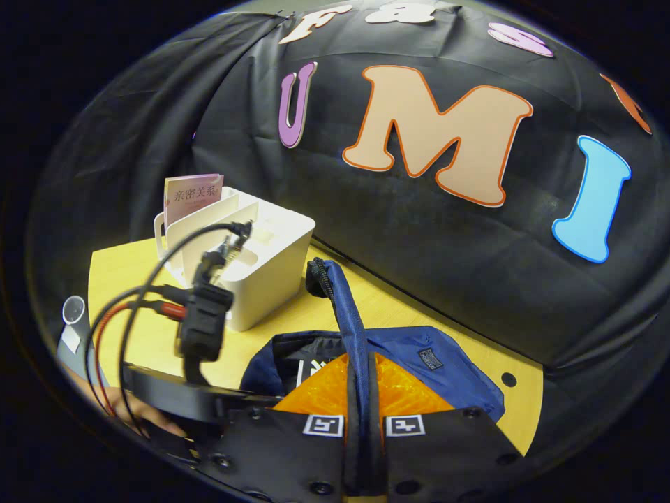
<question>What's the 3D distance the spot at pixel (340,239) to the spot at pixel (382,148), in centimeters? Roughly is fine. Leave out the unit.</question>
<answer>31</answer>
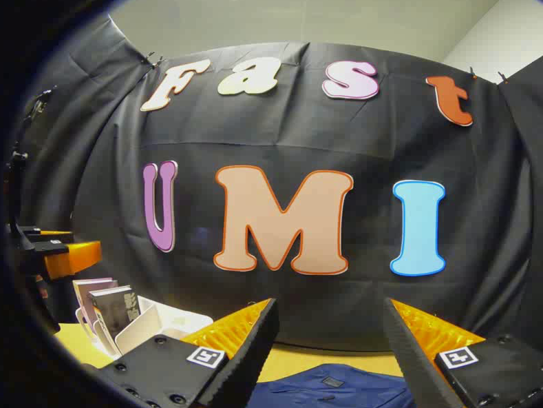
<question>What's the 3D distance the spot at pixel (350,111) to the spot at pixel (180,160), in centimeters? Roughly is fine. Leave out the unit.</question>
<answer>52</answer>
